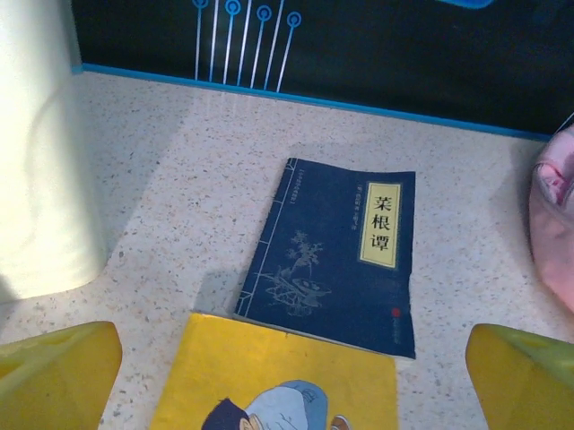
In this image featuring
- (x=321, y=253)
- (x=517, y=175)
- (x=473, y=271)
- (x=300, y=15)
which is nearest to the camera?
(x=321, y=253)

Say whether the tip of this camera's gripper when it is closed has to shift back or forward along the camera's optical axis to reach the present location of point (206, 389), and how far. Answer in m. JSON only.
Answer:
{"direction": "forward", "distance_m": 0.114}

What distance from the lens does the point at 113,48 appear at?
42.0cm

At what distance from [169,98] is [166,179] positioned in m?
0.13

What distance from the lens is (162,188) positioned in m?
0.31

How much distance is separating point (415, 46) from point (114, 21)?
0.38 m

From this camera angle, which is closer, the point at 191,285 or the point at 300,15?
the point at 191,285

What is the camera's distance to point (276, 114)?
0.43 metres

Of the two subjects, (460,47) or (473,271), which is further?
(460,47)

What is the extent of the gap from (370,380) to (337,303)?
0.06 meters

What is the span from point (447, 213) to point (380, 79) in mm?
226

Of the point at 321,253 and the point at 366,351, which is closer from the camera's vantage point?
the point at 366,351

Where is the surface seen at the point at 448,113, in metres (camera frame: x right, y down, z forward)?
(0.260, -0.163, 0.557)

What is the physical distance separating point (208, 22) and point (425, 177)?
31.8 centimetres

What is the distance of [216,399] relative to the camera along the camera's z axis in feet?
0.67

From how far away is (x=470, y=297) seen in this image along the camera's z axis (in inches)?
12.45

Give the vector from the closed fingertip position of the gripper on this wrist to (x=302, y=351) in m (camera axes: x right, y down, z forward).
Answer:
(0.009, 0.057, 0.139)

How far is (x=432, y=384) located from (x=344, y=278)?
10.0cm

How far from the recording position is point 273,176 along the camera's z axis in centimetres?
35.7

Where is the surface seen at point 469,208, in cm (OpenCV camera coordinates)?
(21.1, -0.7, 40.2)

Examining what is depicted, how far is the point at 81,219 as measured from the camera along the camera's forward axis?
20.2 cm

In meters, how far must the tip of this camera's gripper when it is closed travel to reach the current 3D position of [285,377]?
0.14

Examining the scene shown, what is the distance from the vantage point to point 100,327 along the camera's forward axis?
86 millimetres

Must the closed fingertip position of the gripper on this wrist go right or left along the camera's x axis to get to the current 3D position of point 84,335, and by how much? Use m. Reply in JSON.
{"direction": "left", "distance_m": 0.049}

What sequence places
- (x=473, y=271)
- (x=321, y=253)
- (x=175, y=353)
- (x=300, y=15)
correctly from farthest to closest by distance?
(x=300, y=15), (x=473, y=271), (x=321, y=253), (x=175, y=353)

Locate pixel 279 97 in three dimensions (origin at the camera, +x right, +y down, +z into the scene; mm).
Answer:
(-10, -159, 472)

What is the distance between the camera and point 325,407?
0.21 metres
